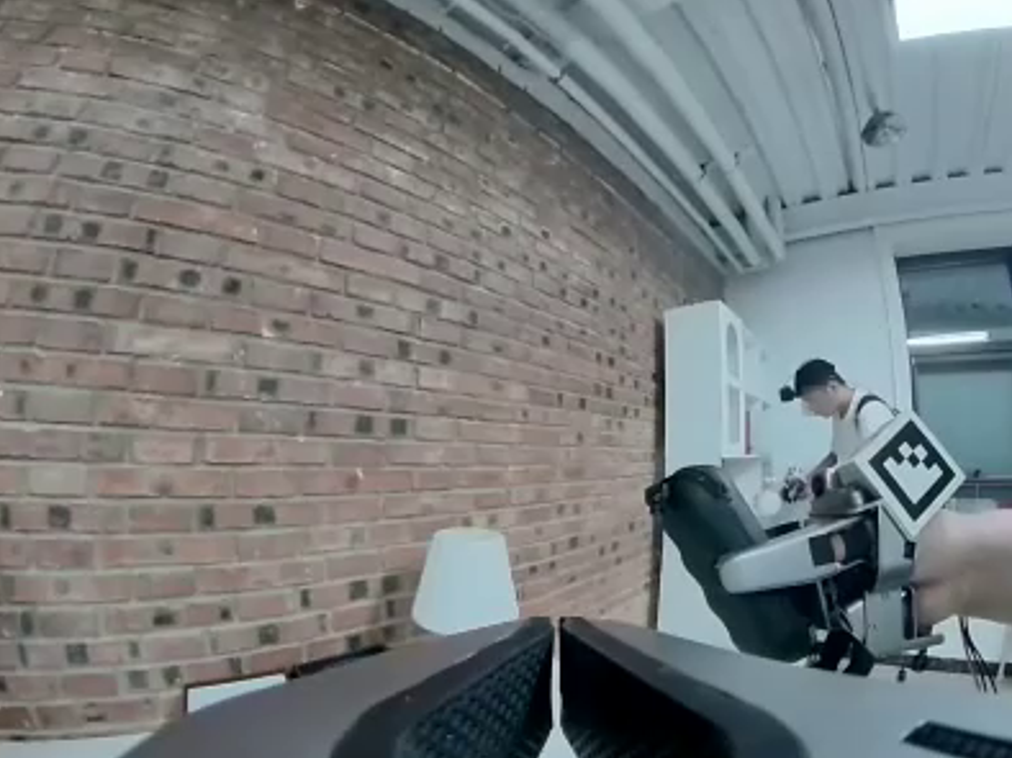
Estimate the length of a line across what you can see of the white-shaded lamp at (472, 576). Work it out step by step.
Physical span ~ 18.4 cm
Opposite edges: (419, 587), (510, 569)
Span in the image = sqrt((510 - 419)**2 + (587 - 569)**2) = 93 px
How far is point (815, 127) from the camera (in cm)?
154.7
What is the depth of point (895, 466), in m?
0.21
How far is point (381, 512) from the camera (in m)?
0.80
